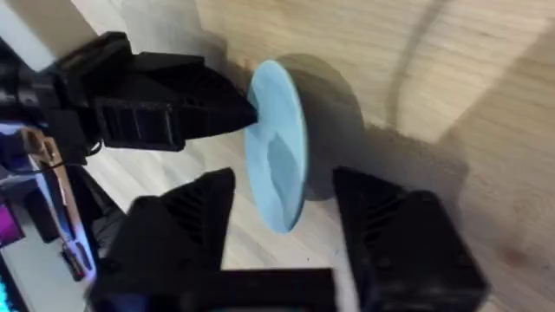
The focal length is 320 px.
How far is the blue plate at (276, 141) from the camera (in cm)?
20.3
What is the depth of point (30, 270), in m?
2.083
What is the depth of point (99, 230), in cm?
253.9
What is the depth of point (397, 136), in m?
0.181
